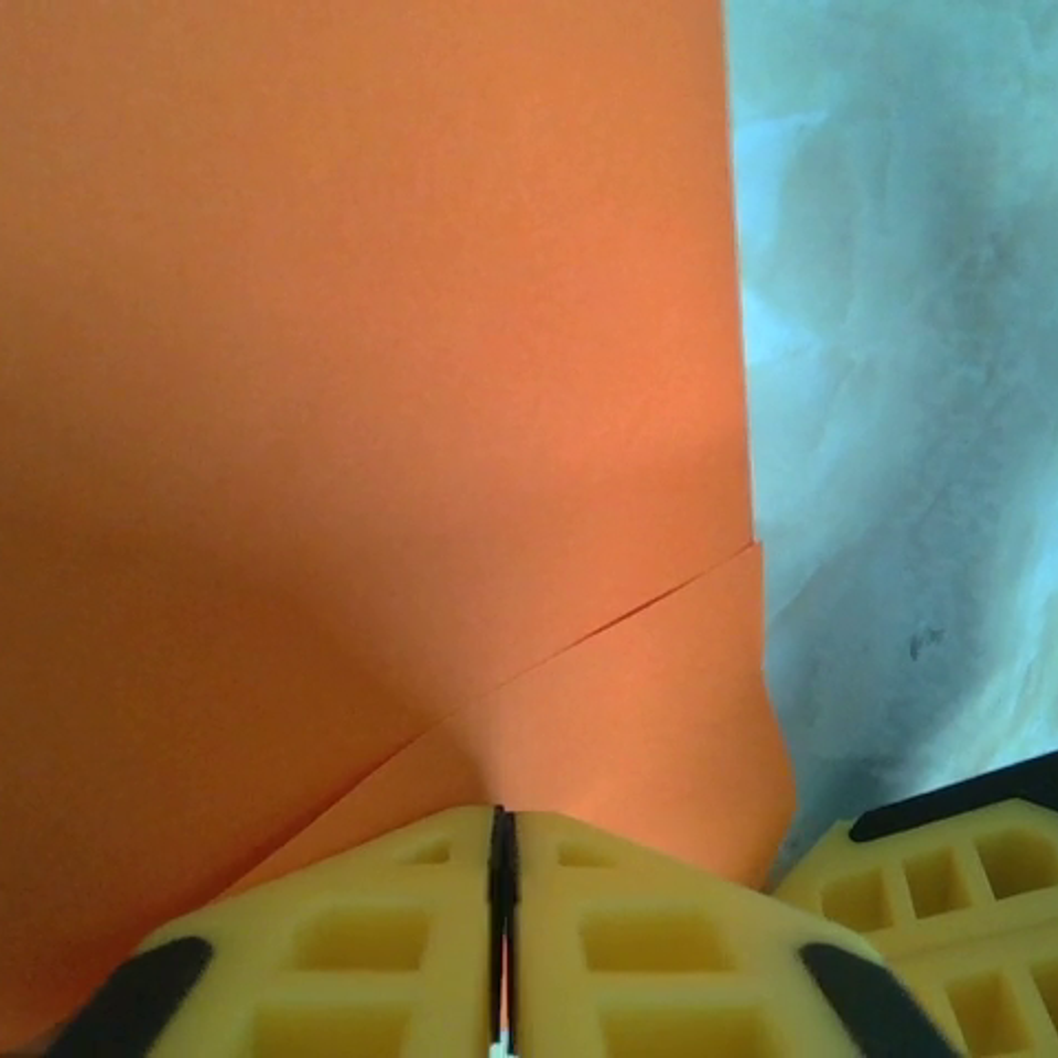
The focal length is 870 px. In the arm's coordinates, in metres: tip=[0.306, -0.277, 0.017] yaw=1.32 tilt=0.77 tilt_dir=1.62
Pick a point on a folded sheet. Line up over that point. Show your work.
Folded sheet: pixel (272, 441)
Going straight down, the gripper lands at: (486, 840)
Gap right in the image ≈ -0.023 m
Gap up in the image ≈ 0.047 m
Image right, in the arm's axes = (cos(yaw), sin(yaw)) = (cos(1.32), sin(1.32)) = (0.248, 0.969)
Image up, in the arm's axes = (-sin(yaw), cos(yaw)) = (-0.969, 0.248)
Move = gap right × image right + gap up × image up = -0.023 × (0.248, 0.969) + 0.047 × (-0.969, 0.248) = (-0.051, -0.011) m
Target = tip + move = (0.306, -0.277) + (-0.051, -0.011) = (0.255, -0.288) m
Length of the move = √((-0.051)² + (-0.011)²) = 0.052 m
Already lined up (within 0.02 m)? 0.052 ≥ 0.02, so no
